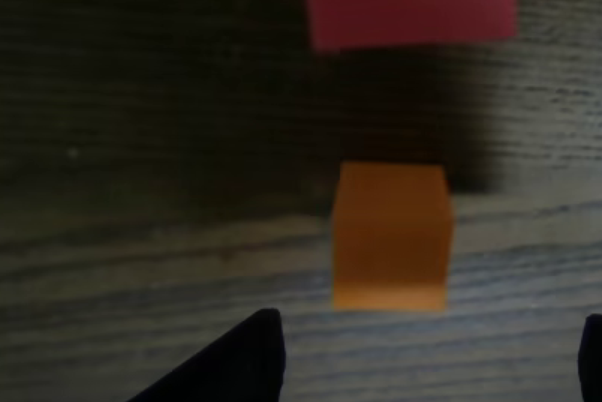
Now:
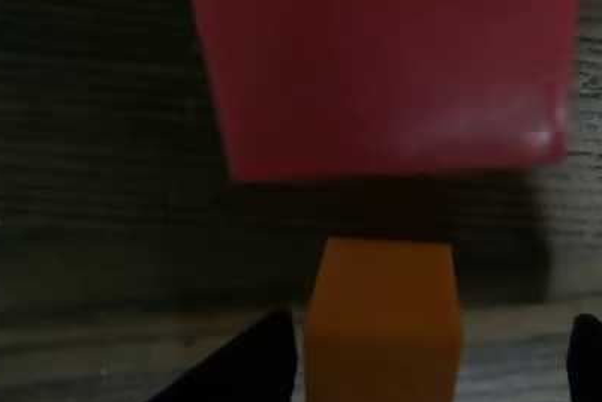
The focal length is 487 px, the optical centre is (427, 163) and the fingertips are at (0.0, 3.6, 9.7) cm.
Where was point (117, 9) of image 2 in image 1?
out of view
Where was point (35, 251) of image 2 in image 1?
[103, 177]
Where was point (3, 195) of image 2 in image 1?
[80, 129]
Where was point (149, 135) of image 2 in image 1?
[196, 76]
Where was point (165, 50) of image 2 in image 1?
[213, 5]
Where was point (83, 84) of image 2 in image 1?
[147, 34]
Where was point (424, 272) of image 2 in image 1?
[420, 181]
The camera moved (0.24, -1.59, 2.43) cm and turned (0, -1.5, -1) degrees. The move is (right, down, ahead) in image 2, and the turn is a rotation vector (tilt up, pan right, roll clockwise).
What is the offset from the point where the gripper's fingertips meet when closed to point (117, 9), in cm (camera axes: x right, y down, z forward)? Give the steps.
Same point in image 1: out of view, so can't triangulate
Depth ≈ 8.1 cm
Right of the camera = (x − centre x) × depth / focal length = (117 − 427) × 8.1 / 487 = -5.2 cm
Down from the camera = (y − centre y) × depth / focal length = (9 − 163) × 8.1 / 487 = -2.6 cm
From the fingertips = (right, down, depth) − fingertips = (-5.2, -2.6, 8.1) − (0.0, 3.6, 9.7) = (-5.2, -6.2, -1.6) cm
Between the fingers? no
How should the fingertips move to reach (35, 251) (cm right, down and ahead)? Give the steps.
Same point in image 1: (103, 177)
Lens distortion: small
With the camera's turn undone = (103, 177) rotated by (0, 1.5, 1) degrees = (121, 171)
Disparity in x = 121 − 35 = 86 px
Pixels from centre = 121 − 427 = -306 px
Depth = (focal length × move right − pixels from centre × move ahead) / disparity = (487 × 0.24 − (-306) × 2.43) / 86 = (116.88 − (-743.58)) / 86 = 860.46 / 86 = 10.0 cm
Right of the camera ≈ -8.2 cm
Down from the camera ≈ 1.8 cm
From the fingertips = (right, down, depth) − fingertips = (-8.2, 1.8, 10.0) − (0.0, 3.6, 9.7) = (-8.2, -1.8, 0.3) cm
Between the fingers? no
